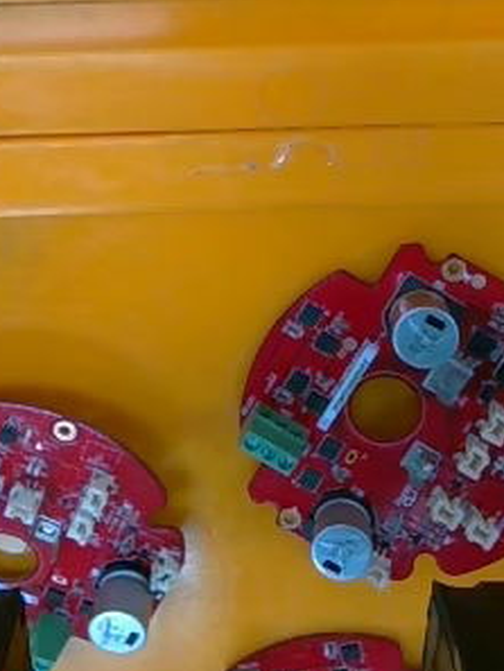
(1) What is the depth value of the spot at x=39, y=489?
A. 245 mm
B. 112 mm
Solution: A
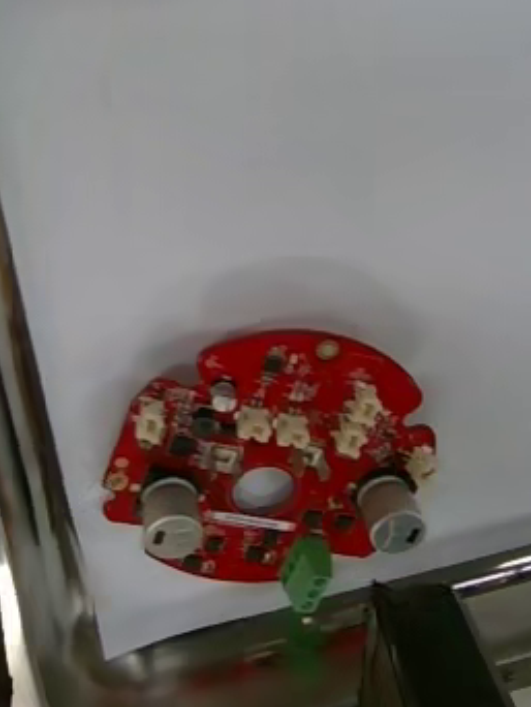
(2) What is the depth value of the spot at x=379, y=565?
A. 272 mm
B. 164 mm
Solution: A
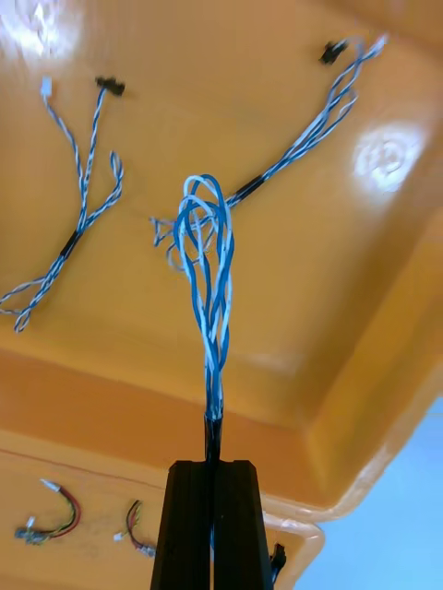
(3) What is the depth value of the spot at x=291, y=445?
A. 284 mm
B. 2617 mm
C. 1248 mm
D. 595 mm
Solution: A
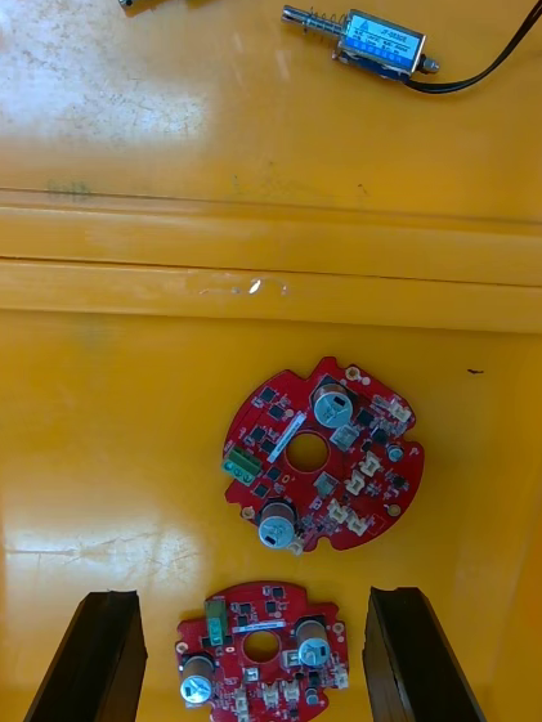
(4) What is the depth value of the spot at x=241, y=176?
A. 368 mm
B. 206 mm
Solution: B
